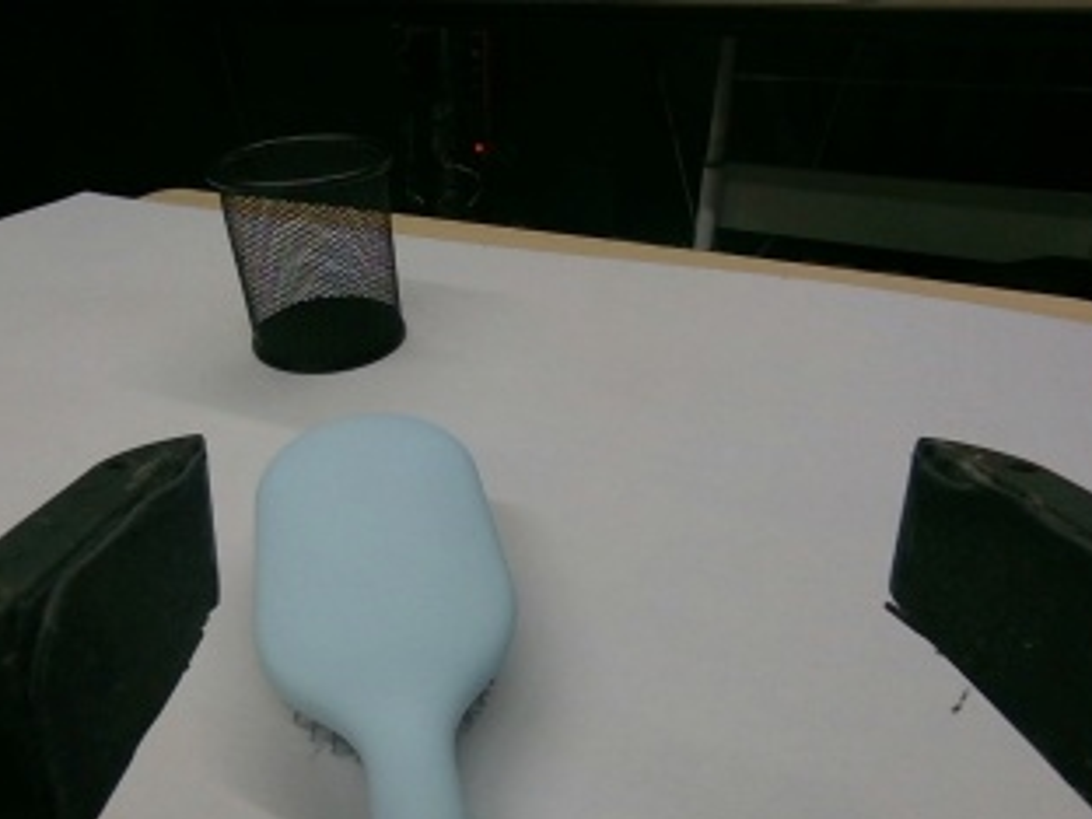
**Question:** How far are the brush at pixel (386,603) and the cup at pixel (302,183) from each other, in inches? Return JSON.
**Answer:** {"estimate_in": 8.2}

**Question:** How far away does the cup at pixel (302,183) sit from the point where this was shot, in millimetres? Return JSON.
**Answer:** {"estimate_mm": 331}

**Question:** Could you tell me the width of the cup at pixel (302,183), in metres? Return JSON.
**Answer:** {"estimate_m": 0.074}

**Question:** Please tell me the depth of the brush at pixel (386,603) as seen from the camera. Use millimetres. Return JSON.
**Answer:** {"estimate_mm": 196}

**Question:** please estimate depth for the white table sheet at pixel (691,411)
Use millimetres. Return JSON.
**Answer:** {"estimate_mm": 344}

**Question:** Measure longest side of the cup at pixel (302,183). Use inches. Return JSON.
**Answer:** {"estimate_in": 4.9}

